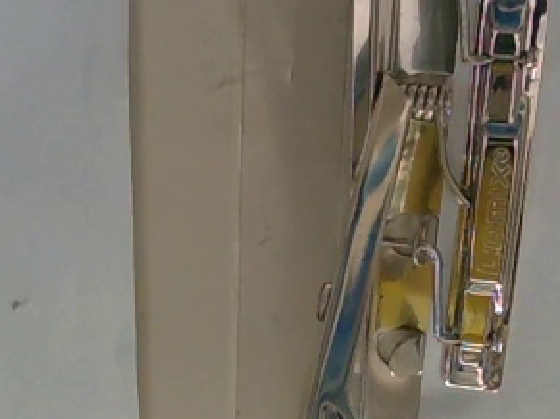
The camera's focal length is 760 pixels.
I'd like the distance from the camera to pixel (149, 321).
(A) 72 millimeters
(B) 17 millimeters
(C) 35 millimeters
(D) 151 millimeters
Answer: D
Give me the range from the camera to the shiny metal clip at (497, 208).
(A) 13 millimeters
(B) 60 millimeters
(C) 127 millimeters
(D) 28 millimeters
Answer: C
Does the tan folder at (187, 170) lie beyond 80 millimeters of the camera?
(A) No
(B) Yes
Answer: B
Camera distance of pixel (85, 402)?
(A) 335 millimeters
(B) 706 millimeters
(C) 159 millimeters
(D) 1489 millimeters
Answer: C
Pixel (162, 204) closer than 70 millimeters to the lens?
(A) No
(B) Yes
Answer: A
